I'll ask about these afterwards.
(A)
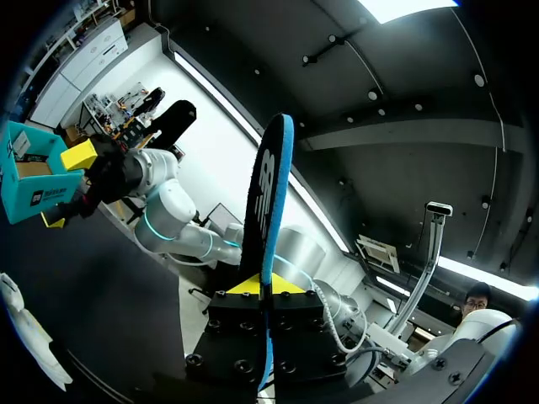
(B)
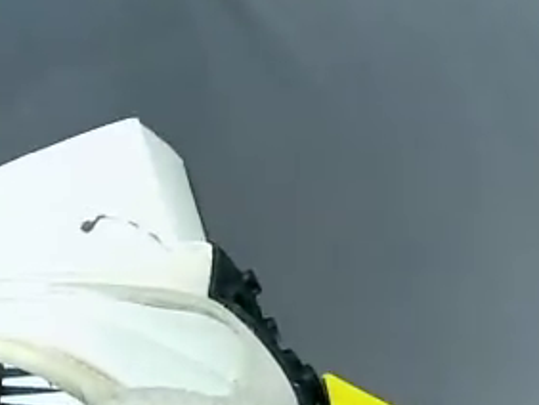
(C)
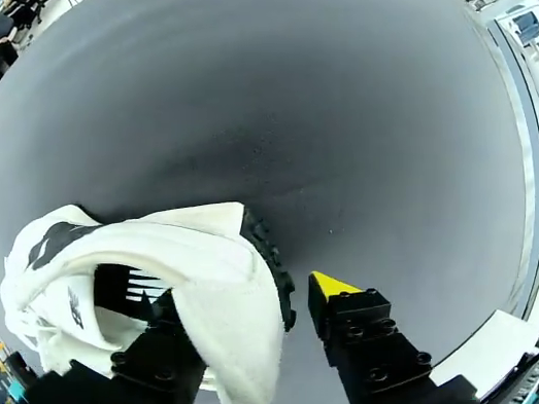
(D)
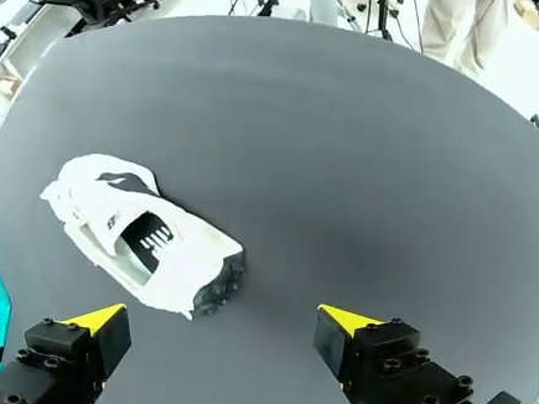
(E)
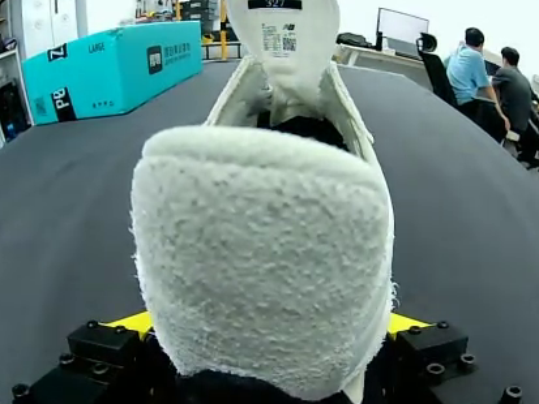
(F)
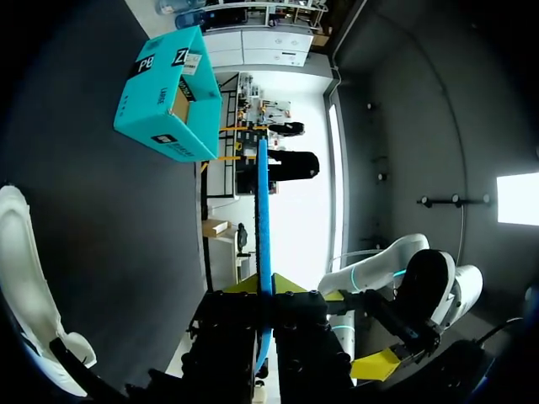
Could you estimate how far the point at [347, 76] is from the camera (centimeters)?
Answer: Roughly 275 cm.
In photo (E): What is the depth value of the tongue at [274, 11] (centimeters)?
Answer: Roughly 13 cm.
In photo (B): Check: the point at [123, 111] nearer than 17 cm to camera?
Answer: No.
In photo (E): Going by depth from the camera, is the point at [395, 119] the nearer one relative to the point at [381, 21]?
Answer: Yes.
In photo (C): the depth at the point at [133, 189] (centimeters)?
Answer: Roughly 14 cm.
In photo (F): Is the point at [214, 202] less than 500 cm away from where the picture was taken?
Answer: Yes.
